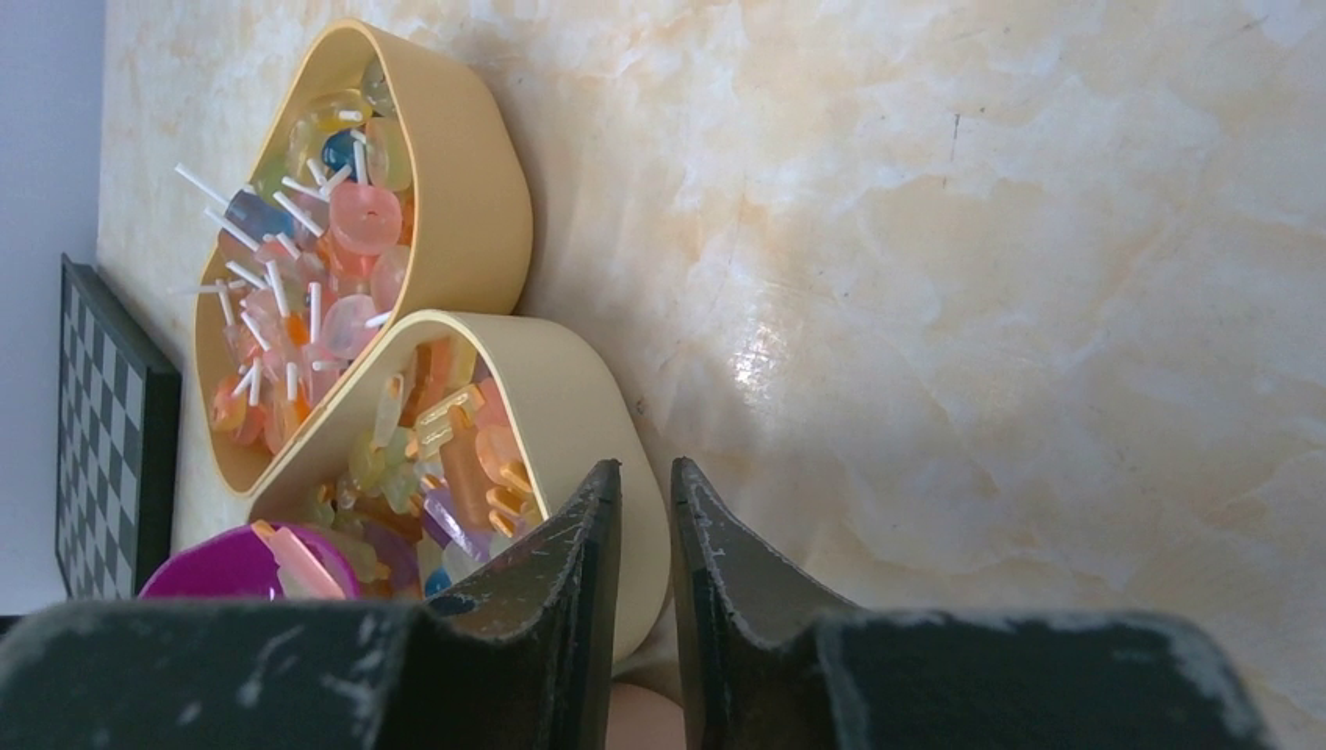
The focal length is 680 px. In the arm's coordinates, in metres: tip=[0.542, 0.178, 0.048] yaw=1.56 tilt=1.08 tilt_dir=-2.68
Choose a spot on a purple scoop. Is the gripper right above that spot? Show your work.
Purple scoop: at (222, 569)
Going straight down, the gripper lands at: (709, 465)
Gap right in the picture ≈ -0.142 m
Gap up in the picture ≈ -0.037 m
Picture right, in the arm's axes = (cos(yaw), sin(yaw)) = (cos(1.56), sin(1.56)) = (0.011, 1.000)
Picture up, in the arm's axes = (-sin(yaw), cos(yaw)) = (-1.000, 0.011)
Move = gap right × picture right + gap up × picture up = -0.142 × (0.011, 1.000) + (-0.037) × (-1.000, 0.011) = (0.035, -0.142) m
New position = tip + move = (0.542, 0.178) + (0.035, -0.142) = (0.577, 0.036) m
Length of the move = √(0.035² + (-0.142)²) = 0.146 m
Lined up (within 0.02 m)? 0.146 ≥ 0.02, so no
